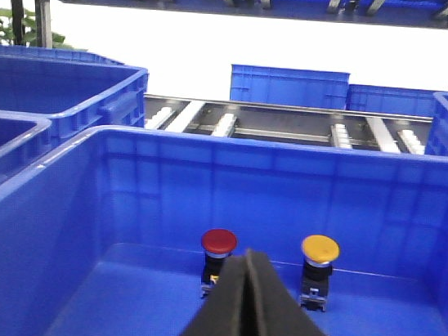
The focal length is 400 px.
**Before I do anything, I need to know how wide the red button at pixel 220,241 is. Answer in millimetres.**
36 mm

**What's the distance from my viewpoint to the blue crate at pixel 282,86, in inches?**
52 in

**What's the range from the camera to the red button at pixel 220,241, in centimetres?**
41 cm

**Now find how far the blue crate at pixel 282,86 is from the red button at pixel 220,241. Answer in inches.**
39 in

